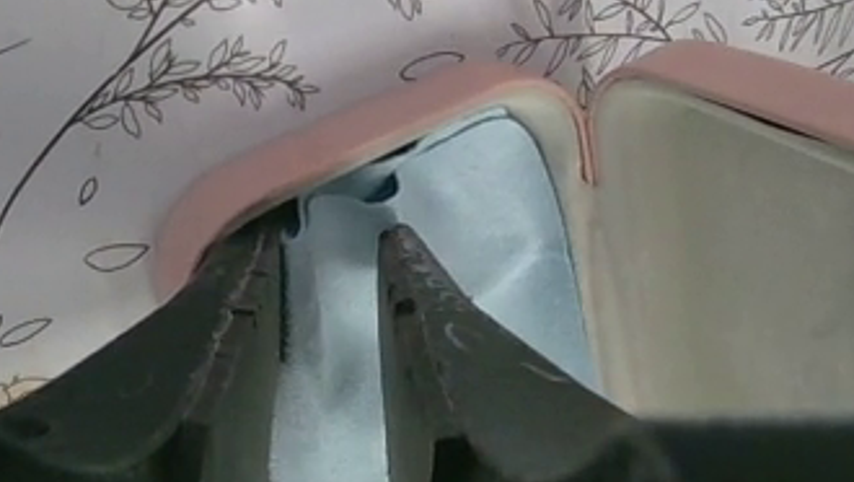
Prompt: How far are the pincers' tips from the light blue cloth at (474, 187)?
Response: 27 millimeters

